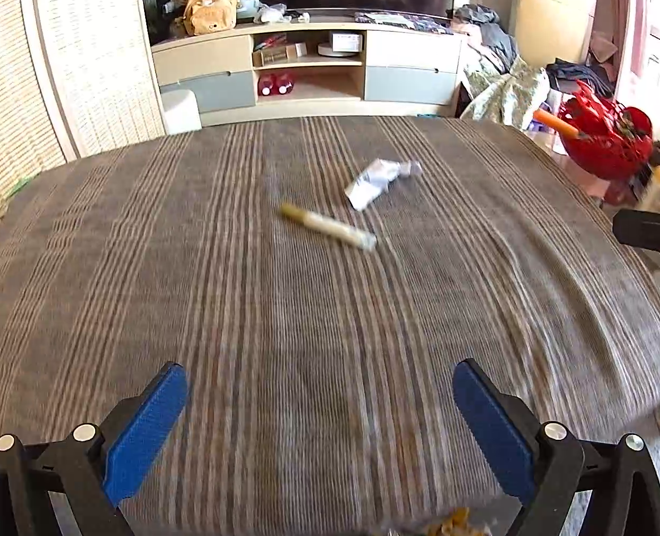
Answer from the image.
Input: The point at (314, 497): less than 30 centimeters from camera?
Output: yep
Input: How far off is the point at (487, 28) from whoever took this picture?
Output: 128.0 centimeters
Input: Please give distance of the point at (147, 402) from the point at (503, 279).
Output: 28.5 centimeters
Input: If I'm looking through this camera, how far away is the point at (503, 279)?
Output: 26.9 centimeters
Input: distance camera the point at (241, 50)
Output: 116.8 centimeters
